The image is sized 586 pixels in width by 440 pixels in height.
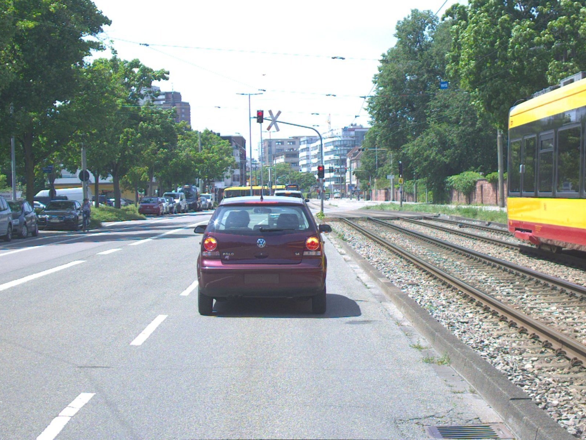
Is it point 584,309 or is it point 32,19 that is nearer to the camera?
point 584,309

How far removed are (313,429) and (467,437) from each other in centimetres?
101

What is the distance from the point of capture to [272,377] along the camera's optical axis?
10527 millimetres

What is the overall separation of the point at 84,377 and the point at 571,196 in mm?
15020

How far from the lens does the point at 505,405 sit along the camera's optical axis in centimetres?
879

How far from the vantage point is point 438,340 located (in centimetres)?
1291

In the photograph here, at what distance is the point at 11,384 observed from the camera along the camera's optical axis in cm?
1008

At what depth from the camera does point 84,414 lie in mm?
8744

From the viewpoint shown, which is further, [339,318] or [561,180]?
[561,180]

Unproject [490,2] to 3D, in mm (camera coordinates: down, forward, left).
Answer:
(-11301, 65657, -10311)

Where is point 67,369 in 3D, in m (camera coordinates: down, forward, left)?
(1.29, 10.91, 1.97)

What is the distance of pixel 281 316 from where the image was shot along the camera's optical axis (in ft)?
50.3

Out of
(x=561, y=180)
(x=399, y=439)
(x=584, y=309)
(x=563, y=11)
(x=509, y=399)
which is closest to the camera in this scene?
(x=399, y=439)

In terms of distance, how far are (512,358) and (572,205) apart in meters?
12.7

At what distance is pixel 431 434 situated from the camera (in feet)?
27.2

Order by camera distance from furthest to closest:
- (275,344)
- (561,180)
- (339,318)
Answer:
(561,180)
(339,318)
(275,344)

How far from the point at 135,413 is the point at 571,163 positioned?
16.4 metres

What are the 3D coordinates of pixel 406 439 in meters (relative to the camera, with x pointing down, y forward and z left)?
(1.39, 8.00, -0.72)

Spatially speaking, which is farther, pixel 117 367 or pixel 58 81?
pixel 58 81

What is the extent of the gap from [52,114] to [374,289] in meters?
44.9

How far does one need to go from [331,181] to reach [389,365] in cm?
6308

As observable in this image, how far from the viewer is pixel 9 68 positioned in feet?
174

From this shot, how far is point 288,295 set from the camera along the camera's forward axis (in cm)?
1481
